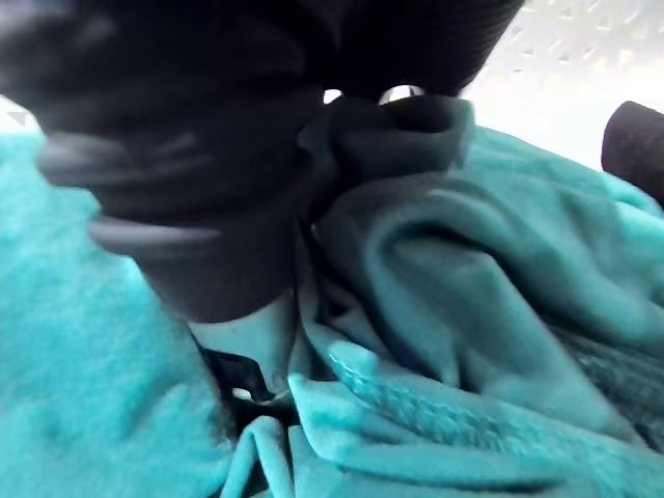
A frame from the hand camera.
> The spot at pixel <359, 410> is how far from the spot at pixel <652, 424> in centimeters? Return JSON.
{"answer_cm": 6.4}
> Could you estimate how far the spot at pixel <144, 94> is from the camera in centimeters? Return JSON.
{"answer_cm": 4.2}
> Tell me the distance from the camera to the spot at pixel <233, 316>. [centimeters] Return JSON.
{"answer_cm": 7.0}
> Say the depth of the spot at pixel <188, 412>. [centimeters] Return JSON.
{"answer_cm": 7.1}
> Camera-to-spot at pixel <646, 356> range in centimeters? Return JSON.
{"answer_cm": 6.7}
